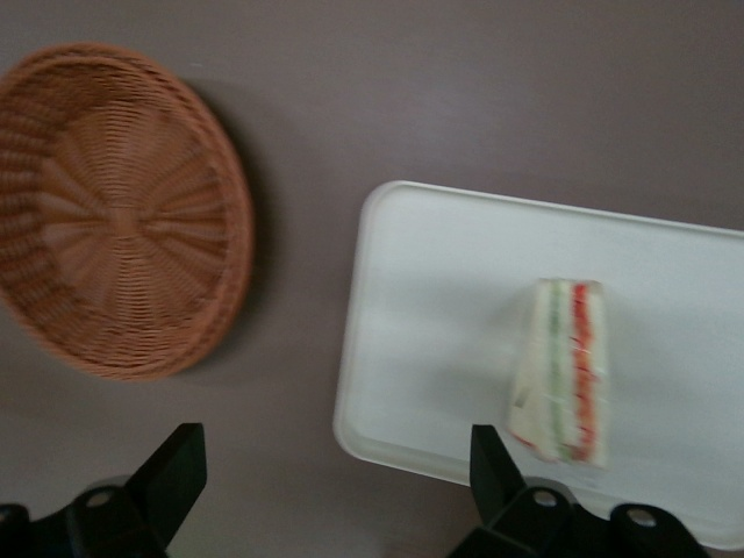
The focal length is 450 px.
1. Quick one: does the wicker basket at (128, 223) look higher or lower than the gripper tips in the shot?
The wicker basket at (128, 223) is higher in the shot.
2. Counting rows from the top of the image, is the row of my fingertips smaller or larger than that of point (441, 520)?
The row number is smaller for the fingertips.
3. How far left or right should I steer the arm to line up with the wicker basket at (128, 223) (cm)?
Seen from the wrist camera, the wicker basket at (128, 223) is offset from the fingertips by 22 cm left.
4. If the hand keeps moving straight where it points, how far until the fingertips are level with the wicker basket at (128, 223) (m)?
The along-axis distance from the fingertips to the wicker basket at (128, 223) works out to 0.29 m.
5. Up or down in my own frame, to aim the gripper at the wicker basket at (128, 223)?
In the gripper's own frame, pointing straight at the wicker basket at (128, 223) requires the gripper to move up.
